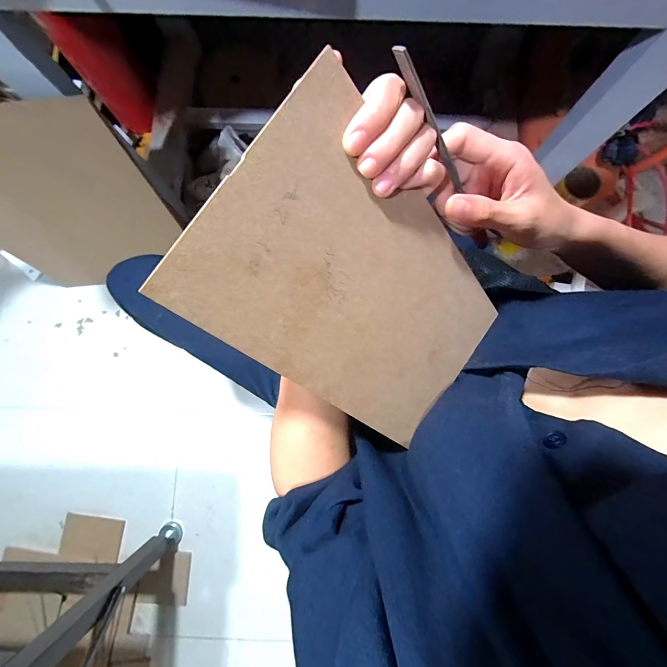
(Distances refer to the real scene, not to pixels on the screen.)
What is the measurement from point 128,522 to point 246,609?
40.1cm

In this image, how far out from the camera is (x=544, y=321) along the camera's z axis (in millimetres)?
255

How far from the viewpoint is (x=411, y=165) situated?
190 millimetres

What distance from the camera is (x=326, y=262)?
0.198 m

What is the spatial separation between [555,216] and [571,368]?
12.3 cm

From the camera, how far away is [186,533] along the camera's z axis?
0.905 meters

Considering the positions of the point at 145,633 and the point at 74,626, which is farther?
the point at 145,633

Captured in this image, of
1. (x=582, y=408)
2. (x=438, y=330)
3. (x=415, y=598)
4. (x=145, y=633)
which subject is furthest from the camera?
(x=145, y=633)

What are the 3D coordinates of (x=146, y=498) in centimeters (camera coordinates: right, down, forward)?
(-52.8, 46.6, 91.9)

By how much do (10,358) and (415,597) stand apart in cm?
130.8

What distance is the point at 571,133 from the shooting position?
1.970 feet

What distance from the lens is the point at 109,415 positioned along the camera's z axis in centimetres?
92.9

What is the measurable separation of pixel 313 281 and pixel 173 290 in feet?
0.253

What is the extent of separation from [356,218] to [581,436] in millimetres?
174

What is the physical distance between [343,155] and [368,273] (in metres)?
0.071

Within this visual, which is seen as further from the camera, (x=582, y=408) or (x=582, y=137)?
(x=582, y=137)

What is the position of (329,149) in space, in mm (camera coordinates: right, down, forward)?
(-2, -101, 178)

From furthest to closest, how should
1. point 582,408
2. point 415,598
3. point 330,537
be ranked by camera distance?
point 330,537
point 582,408
point 415,598

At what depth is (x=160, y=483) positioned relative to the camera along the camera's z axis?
92.8cm

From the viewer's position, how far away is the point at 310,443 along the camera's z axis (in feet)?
0.888

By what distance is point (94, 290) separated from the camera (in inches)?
38.99

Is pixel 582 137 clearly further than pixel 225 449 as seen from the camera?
No

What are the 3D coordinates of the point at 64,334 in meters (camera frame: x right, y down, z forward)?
(-0.820, 0.002, 0.988)
